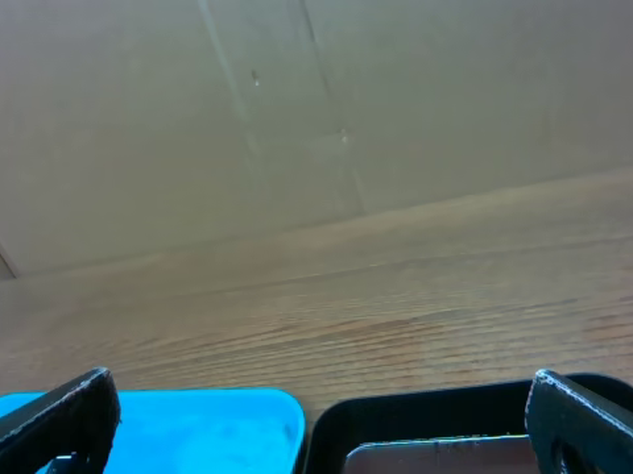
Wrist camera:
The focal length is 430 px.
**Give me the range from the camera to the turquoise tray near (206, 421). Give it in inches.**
approx. 14.4in

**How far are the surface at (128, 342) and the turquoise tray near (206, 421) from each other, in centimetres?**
approx. 22.4cm

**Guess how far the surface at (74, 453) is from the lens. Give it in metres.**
approx. 0.081m

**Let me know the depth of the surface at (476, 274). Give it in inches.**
approx. 17.0in

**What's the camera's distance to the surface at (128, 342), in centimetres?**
approx. 53.7cm

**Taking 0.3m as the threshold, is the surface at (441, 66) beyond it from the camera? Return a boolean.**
true

